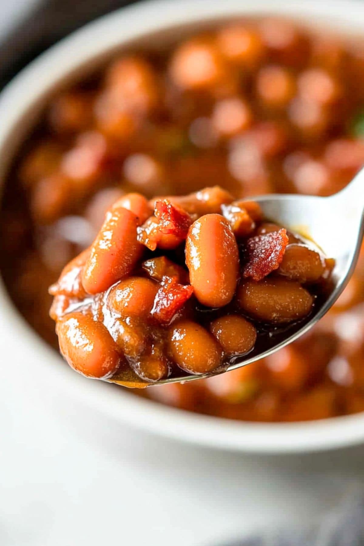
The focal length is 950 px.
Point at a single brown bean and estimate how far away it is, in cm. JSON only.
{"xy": [213, 260], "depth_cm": 16.1}
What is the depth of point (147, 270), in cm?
16.7
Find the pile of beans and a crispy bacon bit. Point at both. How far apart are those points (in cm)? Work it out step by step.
Pile of beans: pixel (181, 286), depth ≈ 16.3 cm
Crispy bacon bit: pixel (264, 254), depth ≈ 16.7 cm
Gap in the image plane ≈ 1.6 cm
Depth gap = 16.7 - 16.3 = 0.4 cm
Distance = √(gap in the image plane² + depth gap²) = √(1.6² + 0.4²) = 1.6 cm
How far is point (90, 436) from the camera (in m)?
0.238
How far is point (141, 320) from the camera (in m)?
0.164
